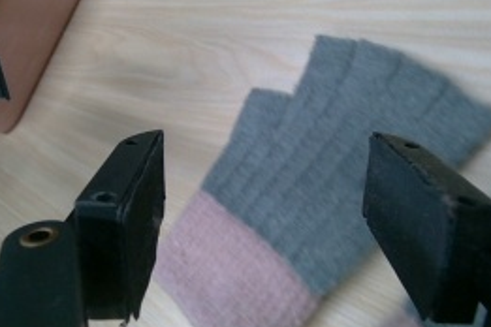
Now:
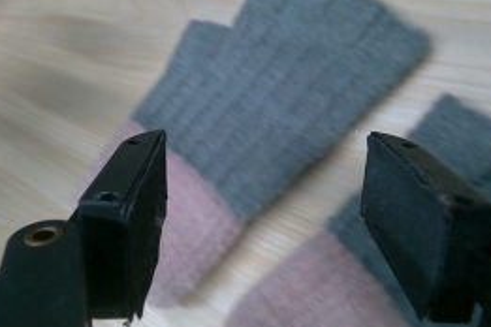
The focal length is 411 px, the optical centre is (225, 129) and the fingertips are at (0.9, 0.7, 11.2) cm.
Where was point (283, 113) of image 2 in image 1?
[351, 188]
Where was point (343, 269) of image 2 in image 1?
out of view
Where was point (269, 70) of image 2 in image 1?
[335, 143]
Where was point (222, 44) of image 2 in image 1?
[286, 113]
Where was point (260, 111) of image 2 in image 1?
[329, 185]
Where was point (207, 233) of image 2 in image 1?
[285, 308]
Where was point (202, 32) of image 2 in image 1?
[264, 101]
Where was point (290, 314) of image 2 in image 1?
out of view
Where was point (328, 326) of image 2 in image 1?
out of view
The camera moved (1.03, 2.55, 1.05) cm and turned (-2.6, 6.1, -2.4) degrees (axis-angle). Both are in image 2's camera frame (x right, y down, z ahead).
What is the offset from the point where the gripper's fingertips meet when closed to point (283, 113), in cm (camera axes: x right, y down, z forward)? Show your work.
In image 1: (351, 188)
Lens distortion: small
Corrected for the turn = (351, 188) rotated by (2.6, -6.1, 2.4) degrees = (302, 172)
Parallax in y = 172 − 113 = 59 px
Pixels from centre = 172 − 129 = 43 px
Depth = (focal length × move down − pixels from centre × move ahead) ÷ parallax = (411 × 2.55 − 43 × 1.05) ÷ 59 = (1048.05 − 45.15) ÷ 59 = 1002.9 ÷ 59 = 17.0 cm
Right of the camera = (x − centre x) × depth ÷ focal length = (283 − 225) × 17.0 ÷ 411 = 2.4 cm
Down from the camera = (y − centre y) × depth ÷ focal length = (113 − 129) × 17.0 ÷ 411 = -0.7 cm
Offset = (right, down, depth) − fingertips = (2.4, -0.7, 17.0) − (0.9, 0.7, 11.2) = (1.5, -1.4, 5.8) cm
Would closing now pinch that exact spot? no
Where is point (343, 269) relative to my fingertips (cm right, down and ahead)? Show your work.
In image 1: out of view, so can't triangulate
Estimated depth ≈ 13.2 cm
Right of the camera = (x − centre x) × depth ÷ focal length = (343 − 225) × 13.2 ÷ 411 = 3.8 cm
Down from the camera = (y − centre y) × depth ÷ focal length = (269 − 129) × 13.2 ÷ 411 = 4.5 cm
Offset = (right, down, depth) − fingertips = (3.8, 4.5, 13.2) − (0.9, 0.7, 11.2) = (2.9, 3.8, 2.0) cm
Would closing now pinch that exact spot? no
